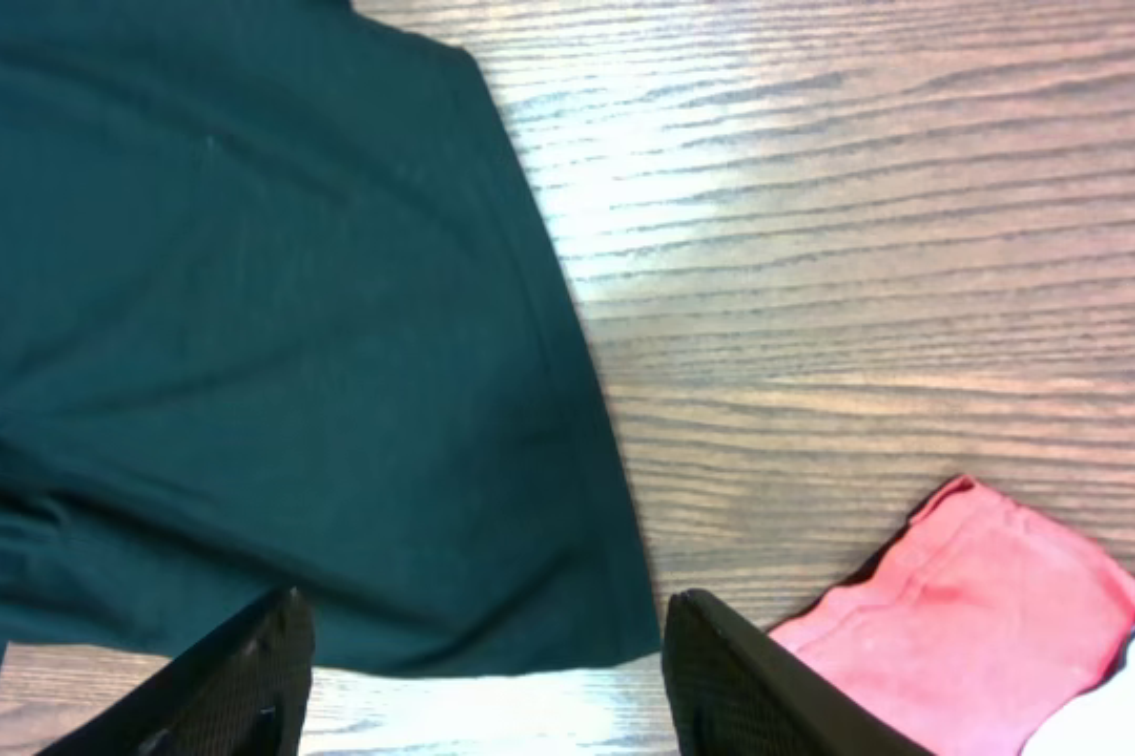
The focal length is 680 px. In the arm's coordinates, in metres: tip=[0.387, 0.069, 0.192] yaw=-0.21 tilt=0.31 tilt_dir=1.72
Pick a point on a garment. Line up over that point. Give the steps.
Garment: pixel (970, 633)
Spot straight below the gripper: (539, 390)
Offset right in the image ≈ 0.177 m
Offset up in the image ≈ -0.093 m
Image right, in the arm's axes = (cos(yaw), sin(yaw)) = (cos(-0.21), sin(-0.21)) = (0.978, -0.208)
Image up, in the arm's axes = (-sin(yaw), cos(yaw)) = (0.208, 0.978)
Move = offset right × image right + offset up × image up = 0.177 × (0.978, -0.208) + (-0.093) × (0.208, 0.978) = (0.154, -0.128) m
Goal = tip + move = (0.387, 0.069) + (0.154, -0.128) = (0.541, -0.059) m
Distance to move = √(0.154² + (-0.128)²) = 0.200 m
Lined up to begin with (within 0.02 m)? 0.200 ≥ 0.02, so no
